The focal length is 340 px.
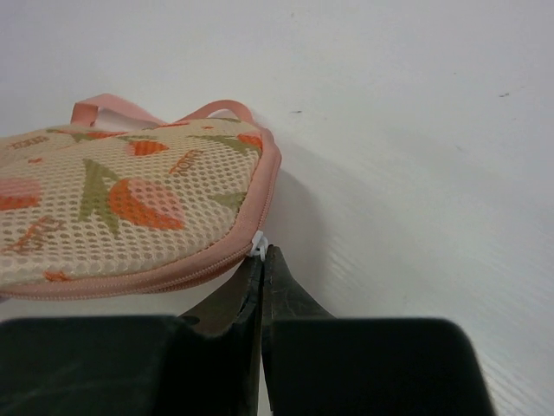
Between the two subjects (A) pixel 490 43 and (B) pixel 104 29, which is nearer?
(A) pixel 490 43

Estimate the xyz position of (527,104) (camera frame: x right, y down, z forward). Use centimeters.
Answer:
(16.4, -7.0, 22.3)

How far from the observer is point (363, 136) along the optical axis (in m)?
0.24

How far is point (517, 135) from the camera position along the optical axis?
0.716 feet

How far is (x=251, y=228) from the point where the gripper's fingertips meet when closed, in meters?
0.02

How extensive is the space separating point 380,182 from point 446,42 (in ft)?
0.40

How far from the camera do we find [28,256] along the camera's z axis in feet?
0.38

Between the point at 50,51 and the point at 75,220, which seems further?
the point at 50,51

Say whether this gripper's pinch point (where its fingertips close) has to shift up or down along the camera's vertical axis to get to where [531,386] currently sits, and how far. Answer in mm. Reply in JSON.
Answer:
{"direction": "down", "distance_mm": 72}

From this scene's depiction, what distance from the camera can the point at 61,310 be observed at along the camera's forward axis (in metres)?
0.25

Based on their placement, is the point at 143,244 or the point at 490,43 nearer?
the point at 143,244

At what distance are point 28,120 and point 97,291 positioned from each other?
30.5 centimetres

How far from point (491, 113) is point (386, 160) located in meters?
0.08

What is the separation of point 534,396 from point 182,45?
36.1 cm

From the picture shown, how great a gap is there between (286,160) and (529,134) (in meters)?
0.16

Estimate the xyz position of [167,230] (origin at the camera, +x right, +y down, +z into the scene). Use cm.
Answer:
(-4.2, 0.7, 13.0)

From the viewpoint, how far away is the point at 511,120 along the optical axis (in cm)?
22.2

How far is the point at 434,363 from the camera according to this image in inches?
1.23

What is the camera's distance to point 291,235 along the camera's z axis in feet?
0.76

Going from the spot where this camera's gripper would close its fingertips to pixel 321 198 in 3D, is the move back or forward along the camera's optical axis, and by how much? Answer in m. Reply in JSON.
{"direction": "forward", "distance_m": 0.087}

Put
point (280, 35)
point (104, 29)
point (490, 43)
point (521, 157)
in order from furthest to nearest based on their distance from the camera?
1. point (104, 29)
2. point (280, 35)
3. point (490, 43)
4. point (521, 157)

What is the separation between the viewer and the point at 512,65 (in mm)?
233

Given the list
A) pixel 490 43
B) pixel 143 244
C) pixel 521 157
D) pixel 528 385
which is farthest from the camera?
pixel 490 43

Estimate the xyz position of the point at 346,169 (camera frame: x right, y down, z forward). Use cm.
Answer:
(4.7, -2.9, 23.8)

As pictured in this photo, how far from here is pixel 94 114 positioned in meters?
0.30

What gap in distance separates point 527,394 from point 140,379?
219 mm

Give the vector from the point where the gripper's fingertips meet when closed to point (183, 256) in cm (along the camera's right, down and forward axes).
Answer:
(-3.0, -0.2, -2.4)
